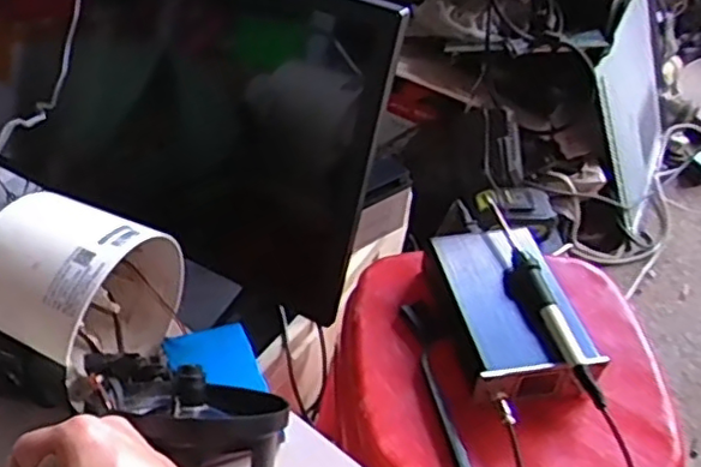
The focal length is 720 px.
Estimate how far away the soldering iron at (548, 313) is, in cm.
61.3
